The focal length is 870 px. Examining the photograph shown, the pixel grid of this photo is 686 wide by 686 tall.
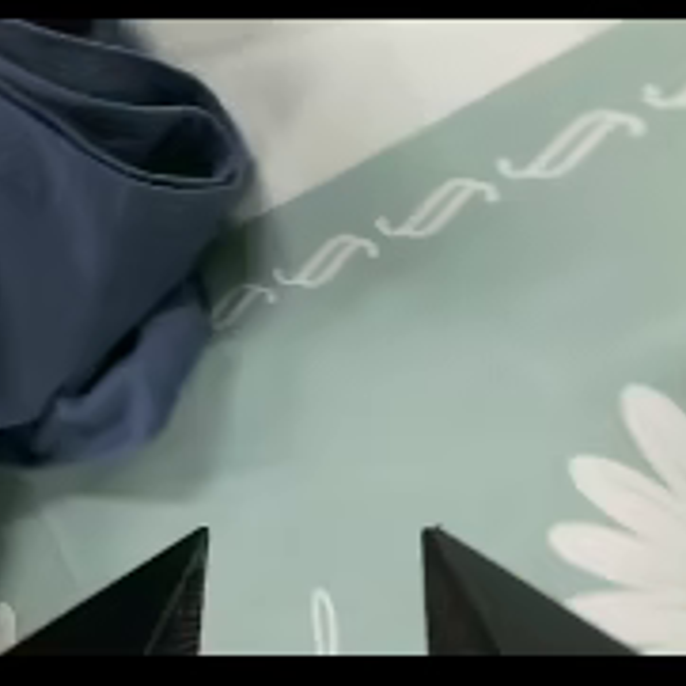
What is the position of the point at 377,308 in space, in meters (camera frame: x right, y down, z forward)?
(0.009, -0.009, 0.242)

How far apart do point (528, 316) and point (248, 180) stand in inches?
3.50

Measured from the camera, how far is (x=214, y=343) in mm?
271

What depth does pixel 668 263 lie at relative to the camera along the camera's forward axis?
204 millimetres

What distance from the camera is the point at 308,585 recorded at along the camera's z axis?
27.6 cm

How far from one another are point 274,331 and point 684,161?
0.12 m

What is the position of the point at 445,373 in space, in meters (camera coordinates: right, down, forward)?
(0.028, 0.008, 0.237)

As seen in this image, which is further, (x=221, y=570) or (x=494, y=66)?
(x=221, y=570)

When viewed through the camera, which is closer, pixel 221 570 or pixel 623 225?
pixel 623 225

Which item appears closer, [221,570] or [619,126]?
[619,126]

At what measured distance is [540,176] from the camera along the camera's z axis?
0.21 metres

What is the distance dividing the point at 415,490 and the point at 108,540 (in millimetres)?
127

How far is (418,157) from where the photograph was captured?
0.742 feet

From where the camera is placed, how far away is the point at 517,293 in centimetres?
22.2

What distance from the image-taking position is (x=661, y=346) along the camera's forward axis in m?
0.21

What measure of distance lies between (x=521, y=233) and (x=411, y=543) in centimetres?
9.7

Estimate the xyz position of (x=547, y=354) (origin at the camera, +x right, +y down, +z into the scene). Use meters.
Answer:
(0.052, 0.003, 0.223)

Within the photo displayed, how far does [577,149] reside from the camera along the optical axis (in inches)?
8.19

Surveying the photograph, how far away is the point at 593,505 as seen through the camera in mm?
227

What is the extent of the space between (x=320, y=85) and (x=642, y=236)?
0.09 meters

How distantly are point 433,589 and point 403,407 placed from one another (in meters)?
0.07
